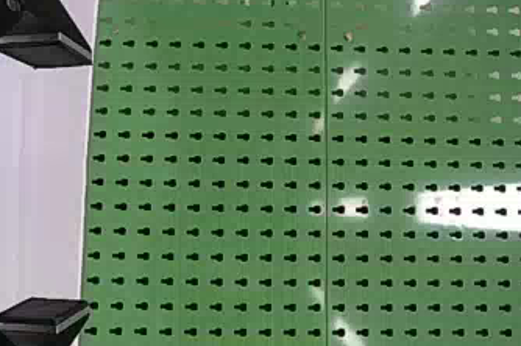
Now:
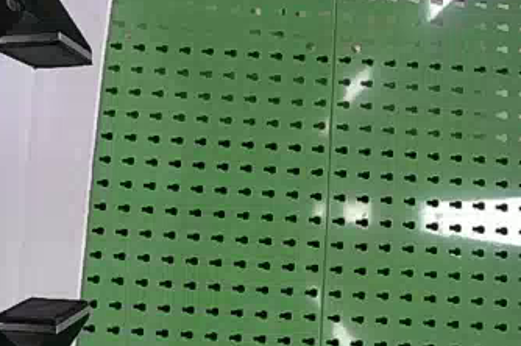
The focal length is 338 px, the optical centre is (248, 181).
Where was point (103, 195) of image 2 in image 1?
[99, 194]
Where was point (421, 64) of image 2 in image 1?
[413, 50]
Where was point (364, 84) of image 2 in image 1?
[357, 72]
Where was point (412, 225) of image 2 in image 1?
[412, 210]
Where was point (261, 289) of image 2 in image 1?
[264, 281]
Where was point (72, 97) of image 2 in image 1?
[63, 95]
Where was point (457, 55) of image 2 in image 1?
[448, 39]
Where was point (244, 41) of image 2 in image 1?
[234, 32]
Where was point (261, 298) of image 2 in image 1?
[264, 291]
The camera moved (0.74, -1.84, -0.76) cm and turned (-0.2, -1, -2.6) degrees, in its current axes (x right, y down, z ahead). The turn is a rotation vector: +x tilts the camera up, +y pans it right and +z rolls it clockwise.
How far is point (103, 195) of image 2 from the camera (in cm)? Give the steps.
In image 1: (99, 194)
Lens distortion: small
With the camera's turn undone = (99, 194) rotated by (0.2, 1, 2.6) degrees = (106, 186)
Parallax in y = 186 − 195 = -9 px, too small to triangulate
Depth by eye ≈ 69.8 cm
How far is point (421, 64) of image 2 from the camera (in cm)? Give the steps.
In image 1: (413, 50)
Lens distortion: small
With the camera's turn undone = (413, 50) rotated by (0.2, 1, 2.6) degrees = (426, 55)
Parallax in y = 55 − 64 = -9 px, too small to triangulate
Depth by eye ≈ 73.2 cm
